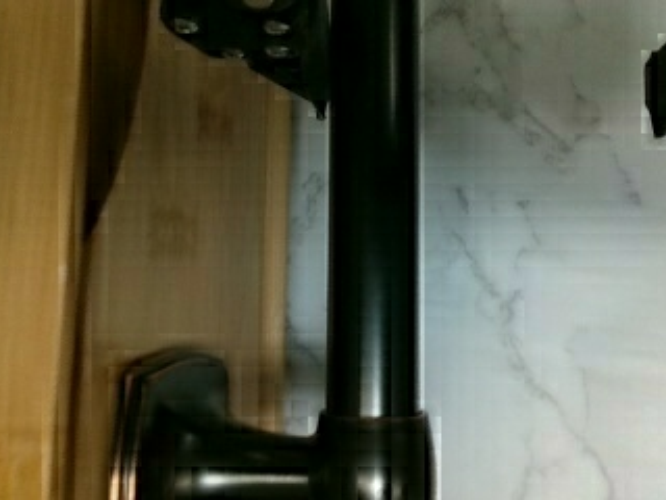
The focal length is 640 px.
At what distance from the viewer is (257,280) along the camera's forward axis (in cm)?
20.9

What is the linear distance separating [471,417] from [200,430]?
0.111 metres

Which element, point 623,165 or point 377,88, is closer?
point 377,88

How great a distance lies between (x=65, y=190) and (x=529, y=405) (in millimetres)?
166

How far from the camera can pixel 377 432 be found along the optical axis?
138 millimetres

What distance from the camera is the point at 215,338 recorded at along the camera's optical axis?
17.9 centimetres

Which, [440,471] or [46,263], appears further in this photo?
[440,471]

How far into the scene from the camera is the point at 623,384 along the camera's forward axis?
0.692ft

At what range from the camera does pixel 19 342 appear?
11.3cm

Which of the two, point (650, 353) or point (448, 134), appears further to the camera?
point (448, 134)

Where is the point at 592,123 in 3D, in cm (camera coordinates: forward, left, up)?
(22.2, -9.1, 4.4)

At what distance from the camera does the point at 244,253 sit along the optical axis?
200mm

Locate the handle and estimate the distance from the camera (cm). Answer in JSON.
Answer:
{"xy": [373, 240], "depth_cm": 14.3}

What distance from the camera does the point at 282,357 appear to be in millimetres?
225

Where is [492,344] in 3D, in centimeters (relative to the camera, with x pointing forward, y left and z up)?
(22.3, -5.6, -3.3)

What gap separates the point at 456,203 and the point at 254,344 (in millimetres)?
88

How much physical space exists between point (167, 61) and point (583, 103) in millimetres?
145

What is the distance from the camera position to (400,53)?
14.8 cm
